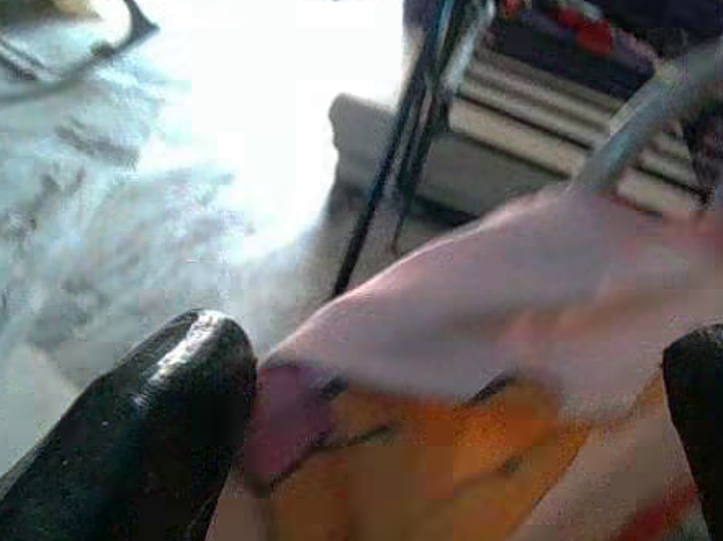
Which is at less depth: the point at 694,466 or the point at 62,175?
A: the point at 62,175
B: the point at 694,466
B
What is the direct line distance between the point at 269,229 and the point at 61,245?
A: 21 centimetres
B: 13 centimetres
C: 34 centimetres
C
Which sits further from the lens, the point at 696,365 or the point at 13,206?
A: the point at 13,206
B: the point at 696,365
A
